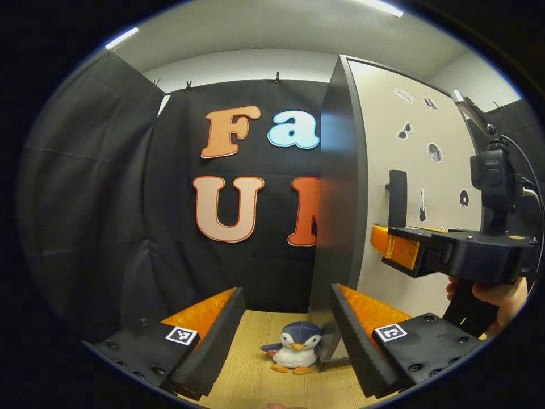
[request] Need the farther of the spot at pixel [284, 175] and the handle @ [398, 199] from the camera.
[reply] The spot at pixel [284, 175].
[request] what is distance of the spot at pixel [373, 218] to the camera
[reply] 24.9 centimetres.
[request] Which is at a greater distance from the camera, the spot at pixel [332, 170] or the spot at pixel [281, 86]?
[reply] The spot at pixel [281, 86].
